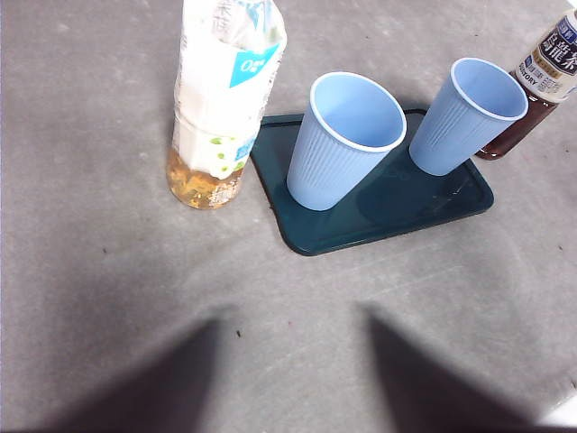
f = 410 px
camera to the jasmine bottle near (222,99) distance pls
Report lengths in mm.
257 mm, roughly.
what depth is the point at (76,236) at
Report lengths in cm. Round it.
I'd say 32 cm.
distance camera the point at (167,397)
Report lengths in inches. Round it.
Depth: 3 in.
